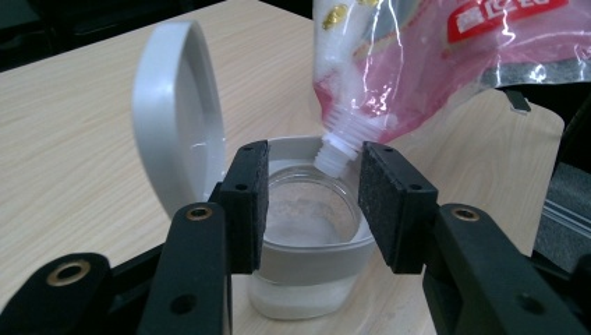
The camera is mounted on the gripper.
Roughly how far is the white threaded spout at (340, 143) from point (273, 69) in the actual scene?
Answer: 310mm
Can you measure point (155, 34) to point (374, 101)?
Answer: 96mm
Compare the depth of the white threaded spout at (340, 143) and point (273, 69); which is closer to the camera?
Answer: the white threaded spout at (340, 143)
